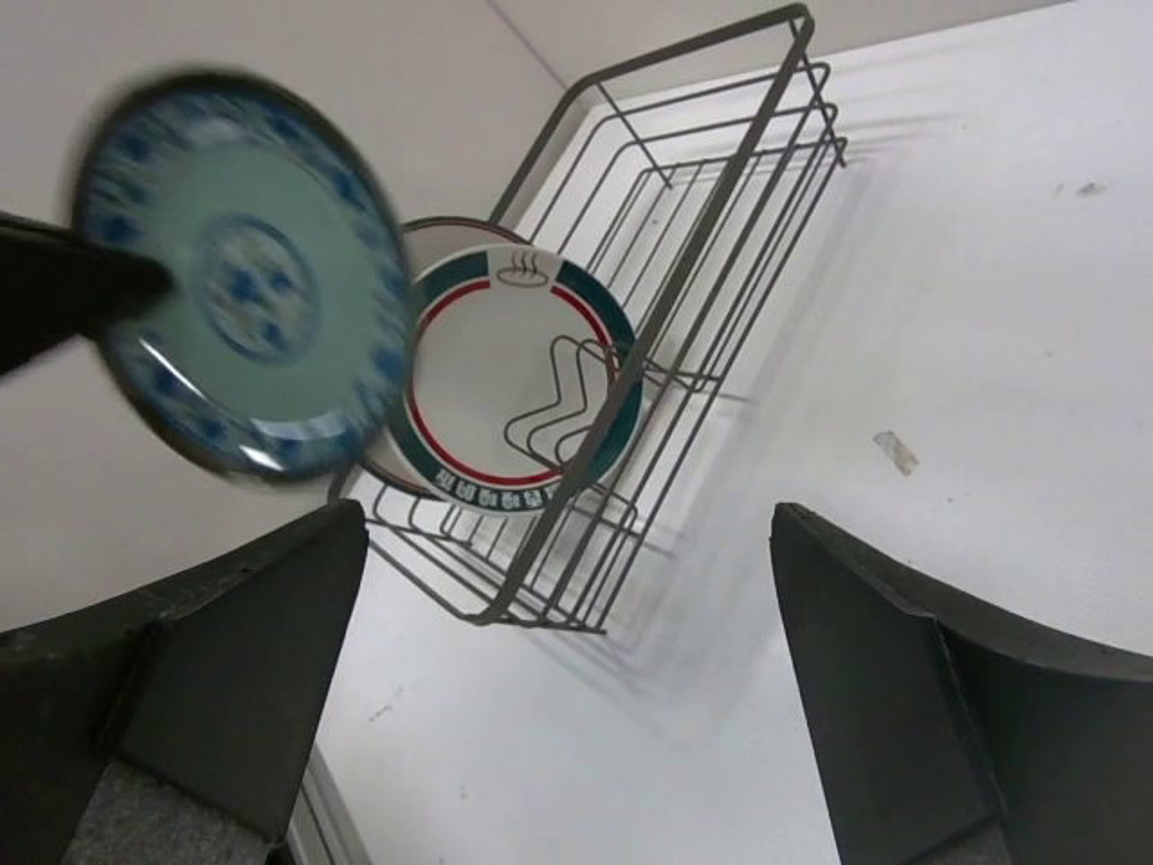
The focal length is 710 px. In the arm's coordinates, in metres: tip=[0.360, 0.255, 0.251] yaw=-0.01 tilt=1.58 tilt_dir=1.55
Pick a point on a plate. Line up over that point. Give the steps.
Plate: pixel (265, 368)
Spot straight below the gripper: (952, 762)
Error right in the image ≈ -0.135 m
Error up in the image ≈ 0.113 m
Image right, in the arm's axes = (cos(yaw), sin(yaw)) = (cos(-0.01), sin(-0.01)) = (1.000, -0.010)
Image up, in the arm's axes = (-sin(yaw), cos(yaw)) = (0.010, 1.000)
Move = error right × image right + error up × image up = -0.135 × (1.000, -0.010) + 0.113 × (0.010, 1.000) = (-0.134, 0.114) m
New position = tip + move = (0.360, 0.255) + (-0.134, 0.114) = (0.226, 0.369) m
Distance to move = √((-0.134)² + 0.114²) = 0.176 m
Lined up before the move (within 0.02 m)? 0.176 ≥ 0.02, so no
